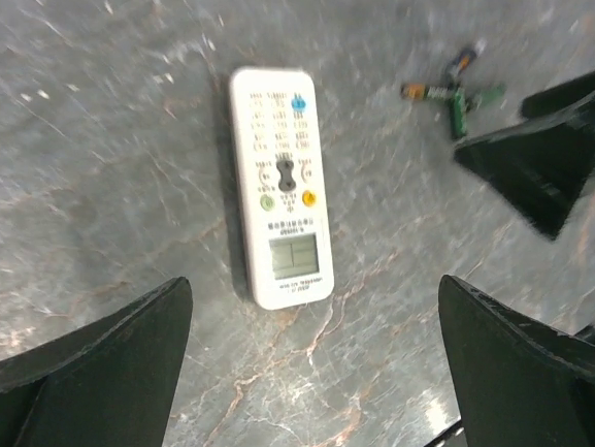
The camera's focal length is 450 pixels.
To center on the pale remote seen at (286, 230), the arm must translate left.
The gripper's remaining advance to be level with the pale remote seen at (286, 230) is 3.1 inches.
